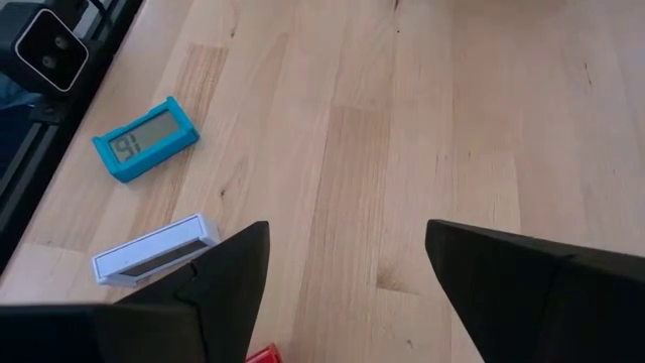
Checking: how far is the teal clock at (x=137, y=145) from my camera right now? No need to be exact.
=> Estimated at 23 cm.
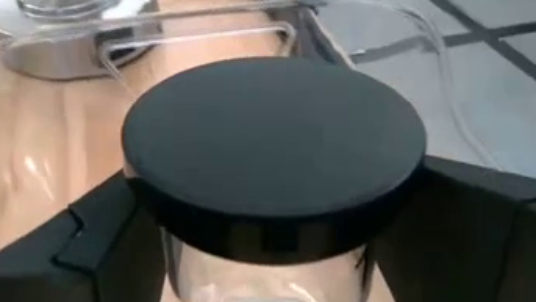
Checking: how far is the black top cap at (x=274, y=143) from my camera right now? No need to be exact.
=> Estimated at 8 cm.
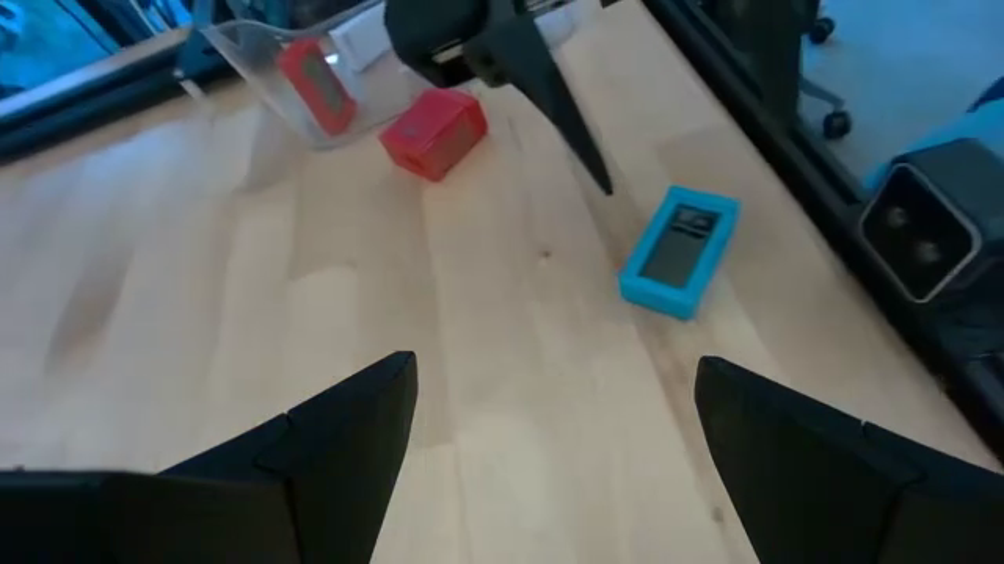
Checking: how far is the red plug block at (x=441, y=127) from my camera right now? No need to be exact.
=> Estimated at 32 cm.
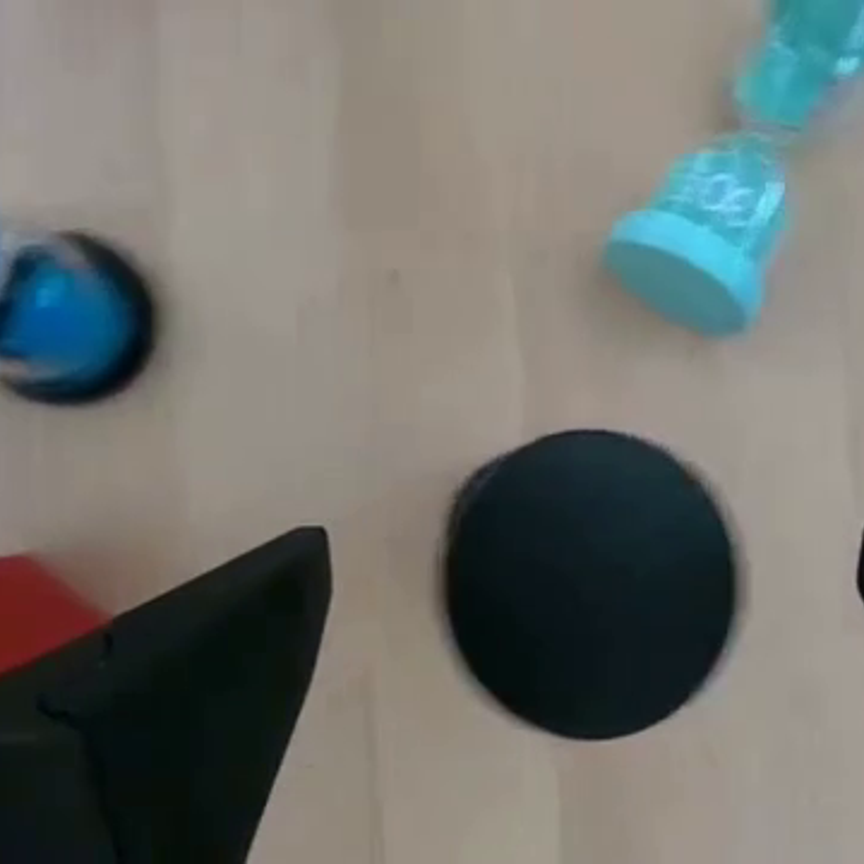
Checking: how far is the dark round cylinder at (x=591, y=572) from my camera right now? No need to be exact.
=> Estimated at 12 cm.
